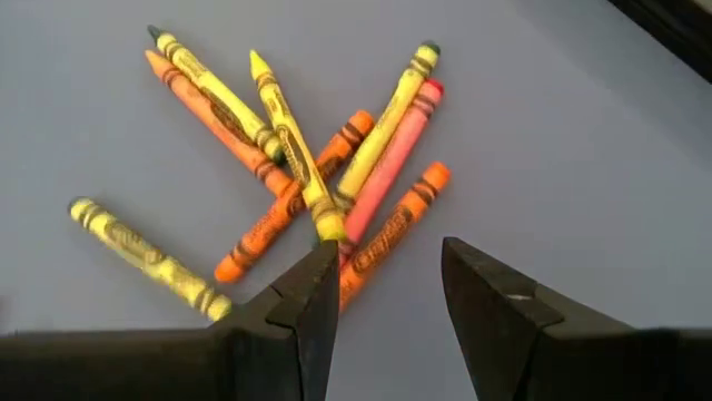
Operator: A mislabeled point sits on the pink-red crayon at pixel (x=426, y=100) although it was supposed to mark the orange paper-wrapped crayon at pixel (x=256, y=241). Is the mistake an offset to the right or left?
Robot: right
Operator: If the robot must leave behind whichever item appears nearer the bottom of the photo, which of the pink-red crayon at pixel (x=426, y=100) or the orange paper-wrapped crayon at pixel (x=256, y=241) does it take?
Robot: the pink-red crayon
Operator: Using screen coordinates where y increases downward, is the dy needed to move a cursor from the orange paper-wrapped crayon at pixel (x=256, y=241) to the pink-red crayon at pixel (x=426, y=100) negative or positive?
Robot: negative
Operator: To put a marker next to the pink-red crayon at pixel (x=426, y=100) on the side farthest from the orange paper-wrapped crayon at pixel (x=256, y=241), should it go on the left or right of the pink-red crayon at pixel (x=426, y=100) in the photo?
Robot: right
